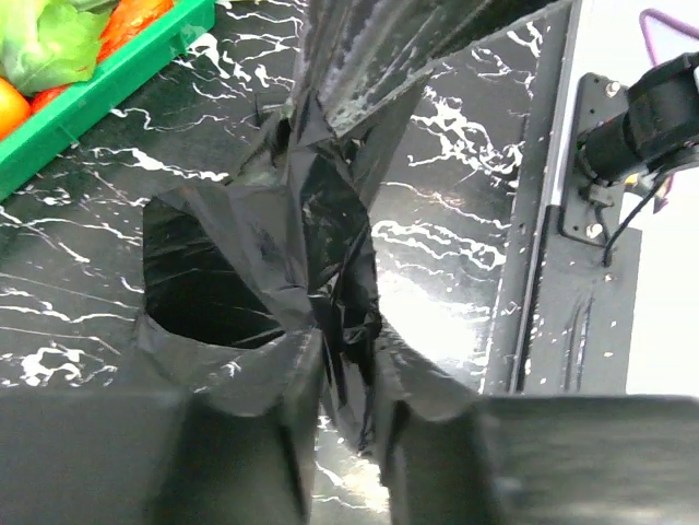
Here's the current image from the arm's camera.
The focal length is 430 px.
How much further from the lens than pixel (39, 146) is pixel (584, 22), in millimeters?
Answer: 176
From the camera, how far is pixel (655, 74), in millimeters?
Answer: 352
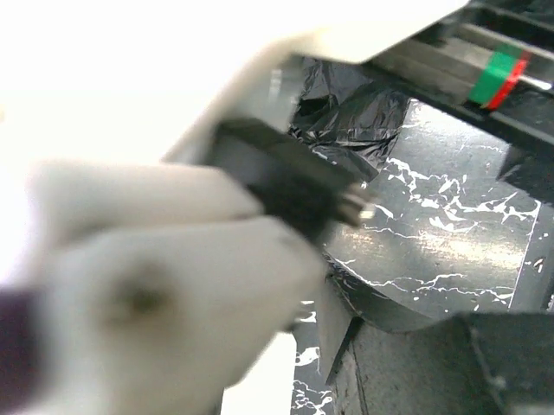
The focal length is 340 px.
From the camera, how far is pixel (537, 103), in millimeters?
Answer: 63
